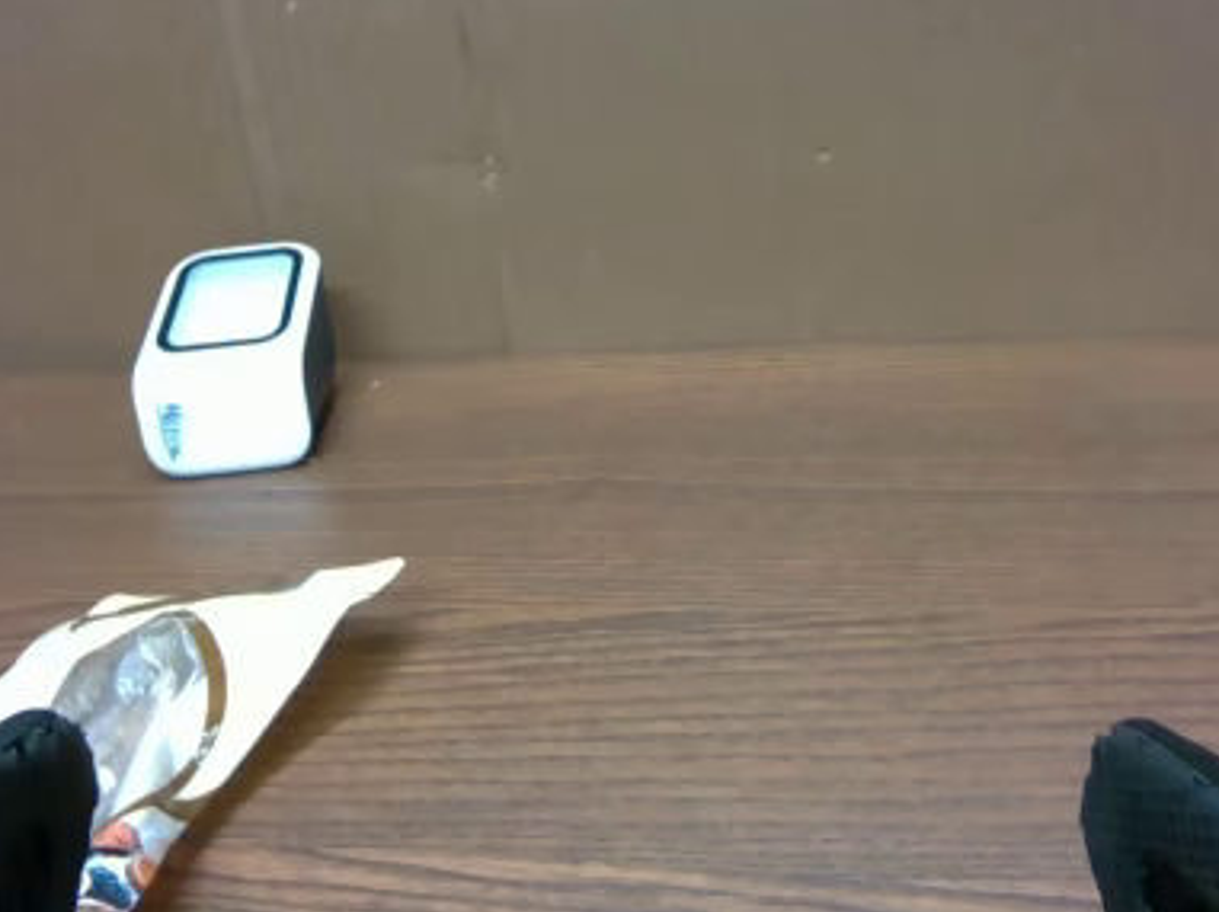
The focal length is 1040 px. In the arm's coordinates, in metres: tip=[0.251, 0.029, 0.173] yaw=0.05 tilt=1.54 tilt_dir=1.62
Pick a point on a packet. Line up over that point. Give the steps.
Packet: at (174, 673)
Where the gripper would land: below the picture
Offset right in the picture ≈ -0.153 m
Offset up in the picture ≈ 0.192 m
Picture right, in the arm's axes = (cos(yaw), sin(yaw)) = (cos(0.05), sin(0.05)) = (0.999, 0.050)
Picture up, in the arm's axes = (-sin(yaw), cos(yaw)) = (-0.050, 0.999)
Move = offset right · picture right + offset up · picture up = -0.153 · (0.999, 0.050) + 0.192 · (-0.050, 0.999) = (-0.162, 0.184) m
New position = tip + move = (0.251, 0.029) + (-0.162, 0.184) = (0.089, 0.213) m
Distance to move = √((-0.162)² + 0.184²) = 0.245 m
Already lined up (within 0.02 m)? 0.245 ≥ 0.02, so no
